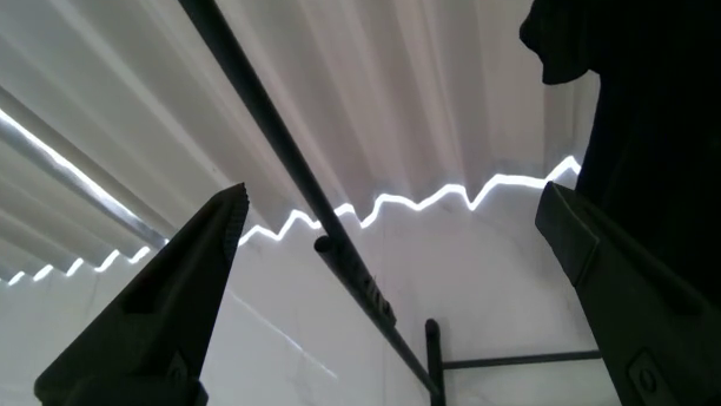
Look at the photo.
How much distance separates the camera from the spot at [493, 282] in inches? 44.9
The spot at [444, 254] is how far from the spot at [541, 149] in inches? 17.2
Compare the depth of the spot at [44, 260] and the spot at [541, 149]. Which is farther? spot at [44, 260]
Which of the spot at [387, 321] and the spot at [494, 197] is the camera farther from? spot at [494, 197]
